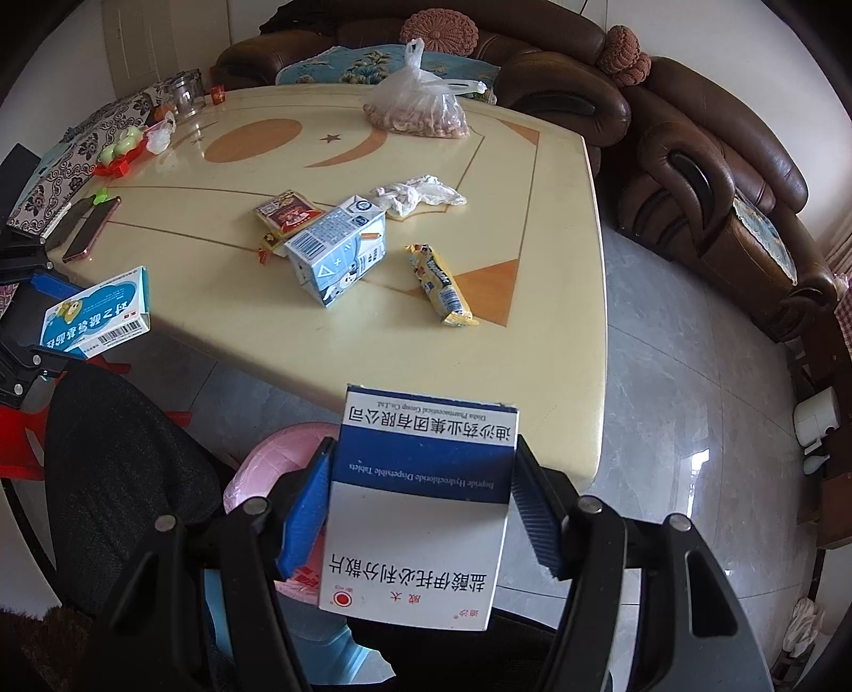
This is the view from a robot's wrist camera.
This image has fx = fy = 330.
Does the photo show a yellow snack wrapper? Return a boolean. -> True
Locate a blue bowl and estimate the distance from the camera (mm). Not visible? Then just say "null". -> null
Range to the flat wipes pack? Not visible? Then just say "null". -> null
